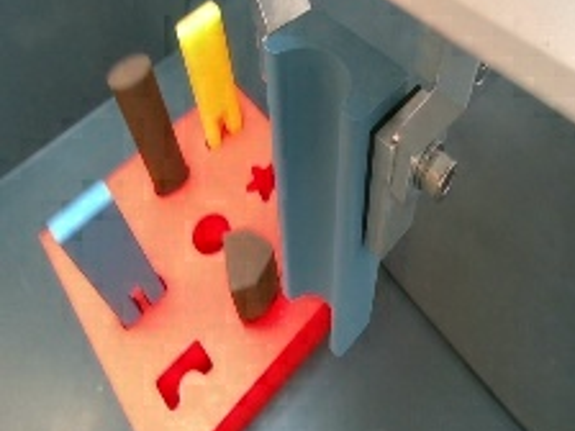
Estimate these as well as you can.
In image terms, the vertical direction the brown hexagonal peg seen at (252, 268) must move to reach the yellow two-legged block seen at (201, 37) is up.
In image terms, the vertical direction the bright red board seen at (250, 363) must move to reach the yellow two-legged block seen at (201, 37) is up.
In order to be centred horizontally, the yellow two-legged block seen at (201, 37) would have to be shifted to the right.
